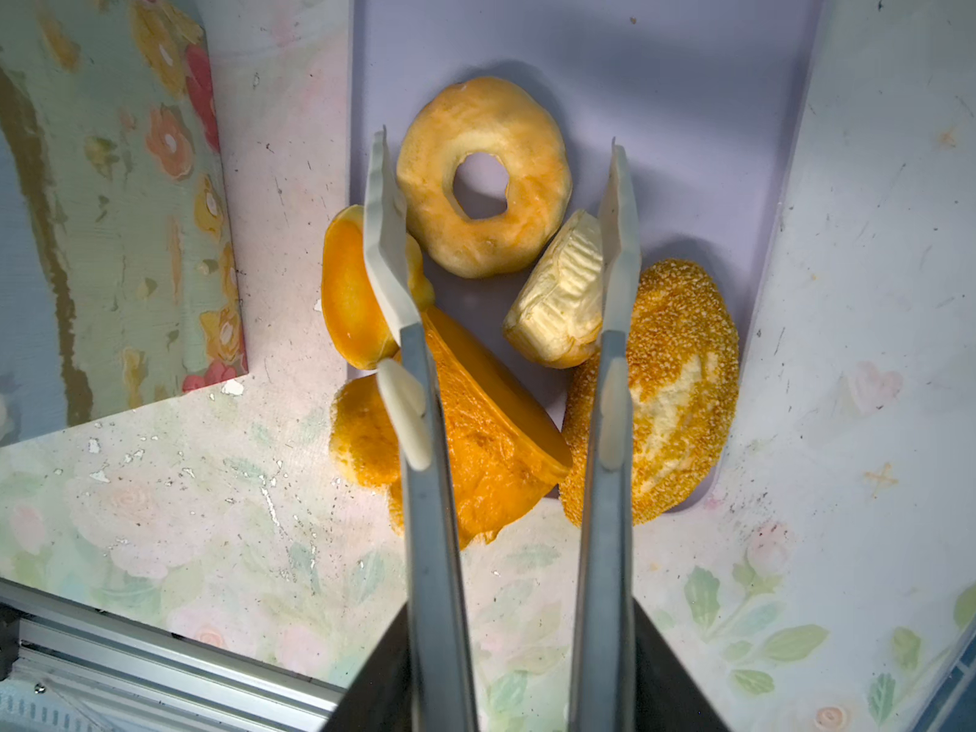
Input: The arm sets a ruler down so it separates the orange bun seen at 349,291 from the pale wedge seen at 557,304. Which side of the ruler is the orange bun seen at 349,291 on in the image, left or right?
Output: left
Input: If this image were a map with north pointing up, which of the seeded loaf seen at 672,392 or the doughnut seen at 542,190 would lie further north?
Output: the doughnut
Input: For a person standing opposite the camera and facing it, which side of the orange bun seen at 349,291 is the doughnut seen at 542,190 on from their point of view, right or left?
Output: left
